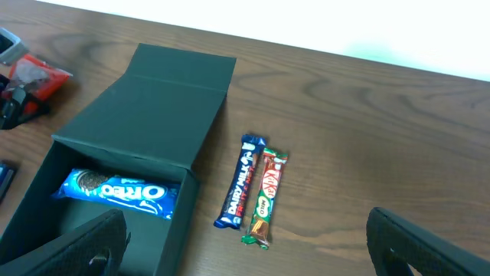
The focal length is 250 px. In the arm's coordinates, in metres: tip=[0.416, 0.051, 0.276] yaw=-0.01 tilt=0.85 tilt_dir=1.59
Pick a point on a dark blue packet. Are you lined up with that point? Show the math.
Dark blue packet: at (230, 218)
Where the gripper would land if it went straight down: (249, 243)
Error right in the image ≈ -0.027 m
Error up in the image ≈ 0.032 m
Image right, in the arm's axes = (cos(yaw), sin(yaw)) = (cos(-0.01), sin(-0.01)) = (1.000, -0.010)
Image up, in the arm's axes = (-sin(yaw), cos(yaw)) = (0.010, 1.000)
Move = error right × image right + error up × image up = -0.027 × (1.000, -0.010) + 0.032 × (0.010, 1.000) = (-0.027, 0.032) m
New position = tip + move = (0.416, 0.051) + (-0.027, 0.032) = (0.389, 0.083) m
Length of the move = √((-0.027)² + 0.032²) = 0.042 m
Lined up (within 0.02 m)? 0.042 ≥ 0.02, so no
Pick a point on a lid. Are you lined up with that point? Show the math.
Lid: at (147, 119)
Where the gripper would land if it went straight down: (249, 243)
Error right in the image ≈ -0.153 m
Error up in the image ≈ 0.168 m
Image right, in the arm's axes = (cos(yaw), sin(yaw)) = (cos(-0.01), sin(-0.01)) = (1.000, -0.010)
Image up, in the arm's axes = (-sin(yaw), cos(yaw)) = (0.010, 1.000)
Move = error right × image right + error up × image up = -0.153 × (1.000, -0.010) + 0.168 × (0.010, 1.000) = (-0.151, 0.170) m
New position = tip + move = (0.416, 0.051) + (-0.151, 0.170) = (0.265, 0.221) m
Length of the move = √((-0.151)² + 0.170²) = 0.227 m
Lined up (within 0.02 m)? 0.227 ≥ 0.02, so no
